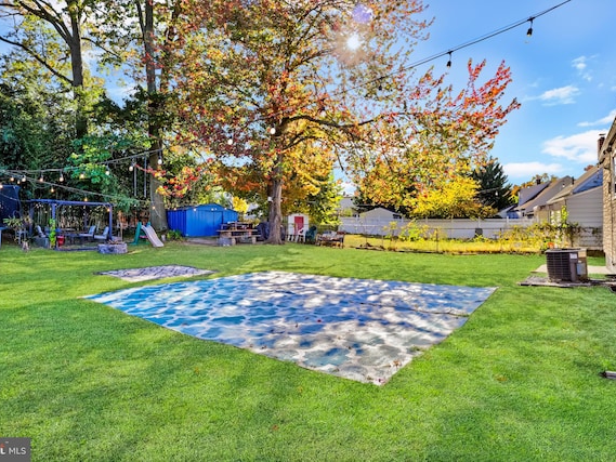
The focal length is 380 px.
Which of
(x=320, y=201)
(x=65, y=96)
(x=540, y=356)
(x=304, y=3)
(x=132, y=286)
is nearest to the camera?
(x=540, y=356)

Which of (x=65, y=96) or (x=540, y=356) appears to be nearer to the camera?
(x=540, y=356)

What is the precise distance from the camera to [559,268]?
8421 mm

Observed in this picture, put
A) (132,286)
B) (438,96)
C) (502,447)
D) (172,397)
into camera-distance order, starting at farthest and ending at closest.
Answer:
(438,96) > (132,286) > (172,397) > (502,447)

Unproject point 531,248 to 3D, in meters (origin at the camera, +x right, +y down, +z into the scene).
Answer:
(8.84, 0.69, 15.38)

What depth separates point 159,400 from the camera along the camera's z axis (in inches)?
112

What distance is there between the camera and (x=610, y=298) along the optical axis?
6734mm

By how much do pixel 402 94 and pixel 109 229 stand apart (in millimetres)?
13082

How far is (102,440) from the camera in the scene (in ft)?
7.60

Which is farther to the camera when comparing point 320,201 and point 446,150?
point 320,201

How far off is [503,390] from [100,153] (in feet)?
63.4

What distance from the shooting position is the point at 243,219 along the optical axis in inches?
1265

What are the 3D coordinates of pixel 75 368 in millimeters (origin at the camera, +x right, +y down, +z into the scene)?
(-2113, 1248, 3460)

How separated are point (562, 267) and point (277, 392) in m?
7.83

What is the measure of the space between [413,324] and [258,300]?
2793 millimetres

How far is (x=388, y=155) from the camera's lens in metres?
12.7

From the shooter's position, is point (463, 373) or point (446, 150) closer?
point (463, 373)

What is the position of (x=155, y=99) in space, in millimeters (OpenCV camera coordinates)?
(-7403, -6406, 18544)

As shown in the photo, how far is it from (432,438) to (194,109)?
15814 millimetres

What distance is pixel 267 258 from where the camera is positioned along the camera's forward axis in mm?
13839

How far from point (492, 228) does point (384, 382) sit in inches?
963

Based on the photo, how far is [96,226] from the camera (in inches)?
738

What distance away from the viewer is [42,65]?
2256cm
